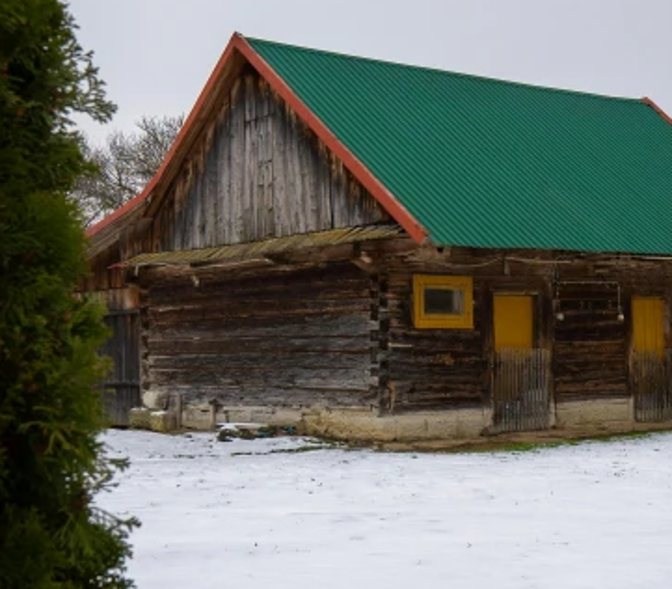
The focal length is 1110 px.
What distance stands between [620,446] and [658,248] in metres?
4.25

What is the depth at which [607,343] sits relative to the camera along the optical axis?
20.8 metres

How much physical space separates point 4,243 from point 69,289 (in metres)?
0.23

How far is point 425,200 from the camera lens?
18.2m

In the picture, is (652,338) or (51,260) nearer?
(51,260)

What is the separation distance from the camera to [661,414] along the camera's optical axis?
21702mm

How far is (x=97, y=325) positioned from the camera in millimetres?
3028

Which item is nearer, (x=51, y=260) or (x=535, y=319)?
(x=51, y=260)

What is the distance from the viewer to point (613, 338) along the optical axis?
20.9m

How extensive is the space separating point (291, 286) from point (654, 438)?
710 centimetres

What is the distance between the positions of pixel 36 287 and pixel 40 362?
180 mm

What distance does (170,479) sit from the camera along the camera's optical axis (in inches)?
579

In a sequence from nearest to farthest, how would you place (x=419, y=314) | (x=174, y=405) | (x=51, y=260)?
1. (x=51, y=260)
2. (x=419, y=314)
3. (x=174, y=405)

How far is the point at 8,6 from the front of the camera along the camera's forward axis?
2690 mm

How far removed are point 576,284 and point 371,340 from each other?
14.7ft

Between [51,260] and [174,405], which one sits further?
[174,405]

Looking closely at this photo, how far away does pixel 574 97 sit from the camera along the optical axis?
26.2m

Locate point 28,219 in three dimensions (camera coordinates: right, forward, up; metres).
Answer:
(-0.75, 2.76, 0.18)

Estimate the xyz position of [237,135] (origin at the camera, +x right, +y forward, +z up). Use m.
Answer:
(-1.88, 21.31, 3.05)

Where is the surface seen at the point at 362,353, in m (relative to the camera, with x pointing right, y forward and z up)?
(0.44, 18.54, -0.98)

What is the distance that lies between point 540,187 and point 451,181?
2.38 metres

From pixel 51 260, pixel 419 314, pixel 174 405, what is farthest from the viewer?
pixel 174 405

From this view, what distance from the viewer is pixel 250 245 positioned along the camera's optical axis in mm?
20520
